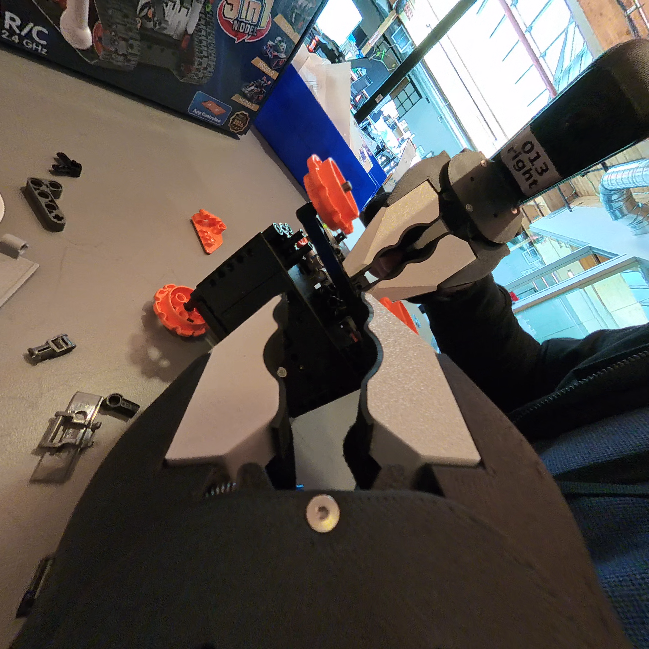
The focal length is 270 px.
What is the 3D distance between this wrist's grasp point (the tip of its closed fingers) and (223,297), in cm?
6.1

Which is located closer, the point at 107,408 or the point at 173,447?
the point at 173,447

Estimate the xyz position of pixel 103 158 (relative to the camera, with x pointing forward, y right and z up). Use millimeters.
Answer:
(208, -169, 127)

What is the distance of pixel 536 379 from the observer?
0.352 meters

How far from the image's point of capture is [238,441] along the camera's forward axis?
6.5 cm

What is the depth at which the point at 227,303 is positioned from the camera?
0.163m

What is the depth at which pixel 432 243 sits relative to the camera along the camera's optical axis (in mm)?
185

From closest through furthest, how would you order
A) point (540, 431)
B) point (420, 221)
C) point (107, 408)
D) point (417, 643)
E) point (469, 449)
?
point (417, 643) < point (469, 449) < point (107, 408) < point (420, 221) < point (540, 431)

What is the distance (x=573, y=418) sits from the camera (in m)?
0.268

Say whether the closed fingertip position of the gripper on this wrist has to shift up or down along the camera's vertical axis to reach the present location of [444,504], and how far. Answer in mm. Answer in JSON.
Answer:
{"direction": "down", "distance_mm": 49}

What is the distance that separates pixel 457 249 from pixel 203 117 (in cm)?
33.4

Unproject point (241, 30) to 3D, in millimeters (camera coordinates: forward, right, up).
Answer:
(267, -82, 288)

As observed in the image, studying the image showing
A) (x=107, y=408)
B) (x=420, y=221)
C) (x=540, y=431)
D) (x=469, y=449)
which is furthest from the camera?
(x=540, y=431)

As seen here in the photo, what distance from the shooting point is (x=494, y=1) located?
403.4cm

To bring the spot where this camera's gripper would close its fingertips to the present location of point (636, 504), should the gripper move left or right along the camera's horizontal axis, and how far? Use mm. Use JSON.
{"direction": "right", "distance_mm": 211}

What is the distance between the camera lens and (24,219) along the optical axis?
152 mm

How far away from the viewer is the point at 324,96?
1.330 ft

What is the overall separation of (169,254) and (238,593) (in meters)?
0.225

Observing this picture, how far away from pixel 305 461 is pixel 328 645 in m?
0.194

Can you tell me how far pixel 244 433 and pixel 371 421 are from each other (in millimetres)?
32

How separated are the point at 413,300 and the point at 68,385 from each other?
0.222 meters

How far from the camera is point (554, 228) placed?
463.3 cm

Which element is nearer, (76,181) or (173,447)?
(173,447)

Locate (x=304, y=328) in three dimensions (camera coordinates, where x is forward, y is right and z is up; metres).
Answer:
(0.151, -0.011, -0.002)

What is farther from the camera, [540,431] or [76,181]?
[540,431]

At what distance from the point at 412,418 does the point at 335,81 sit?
48.9cm

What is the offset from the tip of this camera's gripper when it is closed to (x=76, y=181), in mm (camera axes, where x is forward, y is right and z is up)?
(33, -168, 81)
